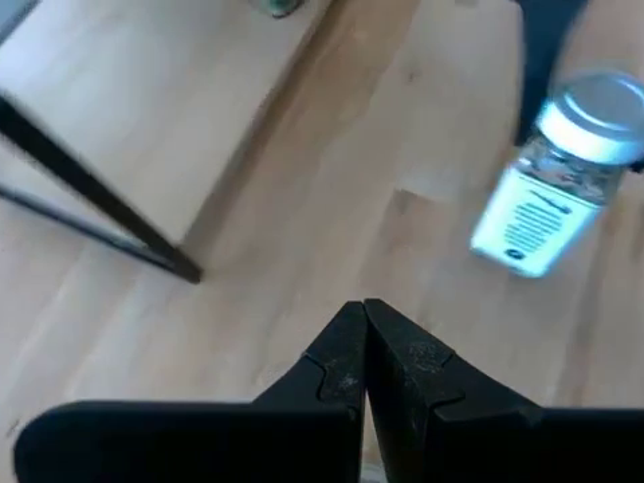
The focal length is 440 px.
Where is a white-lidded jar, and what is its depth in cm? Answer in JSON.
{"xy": [603, 121], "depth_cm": 16.4}
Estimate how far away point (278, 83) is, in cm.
28.5
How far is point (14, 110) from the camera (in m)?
0.118
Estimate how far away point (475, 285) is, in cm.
27.3
